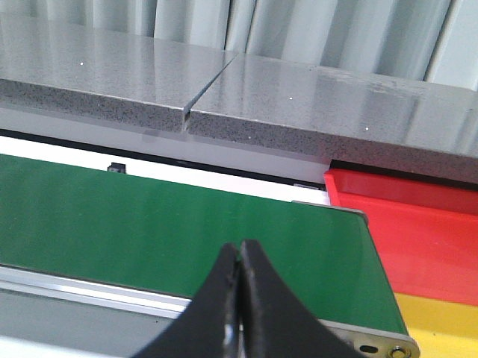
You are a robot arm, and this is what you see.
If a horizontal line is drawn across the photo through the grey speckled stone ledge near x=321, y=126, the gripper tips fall below it.
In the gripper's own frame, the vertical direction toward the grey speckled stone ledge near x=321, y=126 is down.
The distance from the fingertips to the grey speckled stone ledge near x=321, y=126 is 43.3cm.
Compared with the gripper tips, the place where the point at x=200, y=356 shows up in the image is lower.
